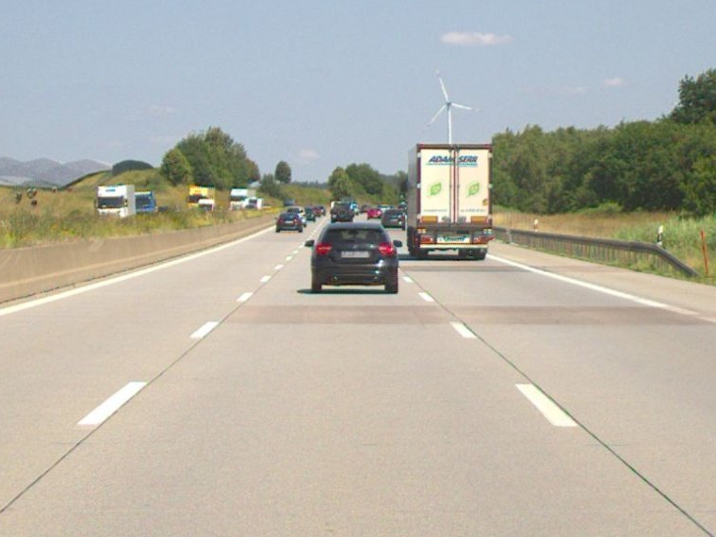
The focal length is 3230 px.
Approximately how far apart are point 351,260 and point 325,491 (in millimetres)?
45390

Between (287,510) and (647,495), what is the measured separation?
225 cm

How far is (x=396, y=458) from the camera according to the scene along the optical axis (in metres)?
20.0

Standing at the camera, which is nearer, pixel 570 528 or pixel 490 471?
pixel 570 528

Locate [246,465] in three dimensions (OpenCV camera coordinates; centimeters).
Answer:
(-67, 119, 1952)

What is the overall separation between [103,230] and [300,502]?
6072 centimetres

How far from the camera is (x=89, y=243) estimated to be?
7131 centimetres

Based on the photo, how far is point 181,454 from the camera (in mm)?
20498

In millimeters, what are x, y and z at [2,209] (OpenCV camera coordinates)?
(-6863, -1123, 62307)

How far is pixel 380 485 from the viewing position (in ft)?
59.7

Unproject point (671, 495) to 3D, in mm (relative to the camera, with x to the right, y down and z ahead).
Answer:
(1730, 1244, 17852)

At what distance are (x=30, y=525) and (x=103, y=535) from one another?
26.0 inches

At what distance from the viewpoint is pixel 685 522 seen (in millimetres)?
16157

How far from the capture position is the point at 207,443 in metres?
21.5

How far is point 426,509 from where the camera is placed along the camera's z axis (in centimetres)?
1682

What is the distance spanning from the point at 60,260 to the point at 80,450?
143ft

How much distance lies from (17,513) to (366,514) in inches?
70.2

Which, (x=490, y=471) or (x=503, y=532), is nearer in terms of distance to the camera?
(x=503, y=532)

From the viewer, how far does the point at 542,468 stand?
19565 mm

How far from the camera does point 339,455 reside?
67.5 feet
